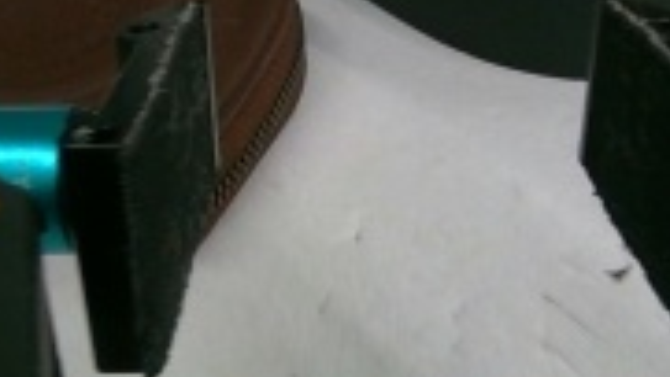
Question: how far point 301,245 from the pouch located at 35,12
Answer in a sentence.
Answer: The pouch located at 35,12 lies at a distance from point 301,245 of about 3.3 inches.

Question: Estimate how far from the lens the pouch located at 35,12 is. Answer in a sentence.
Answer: The estimated depth of the pouch located at 35,12 from the camera is 7.4 inches.

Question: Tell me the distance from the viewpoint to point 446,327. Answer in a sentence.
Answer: The distance between the lens and point 446,327 is 6.8 inches.

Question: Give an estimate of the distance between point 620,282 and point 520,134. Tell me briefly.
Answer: Straight-line distance, point 620,282 to point 520,134: 1.7 inches.

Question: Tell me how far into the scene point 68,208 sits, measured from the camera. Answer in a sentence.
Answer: The camera sees point 68,208 at a depth of 3.2 inches.

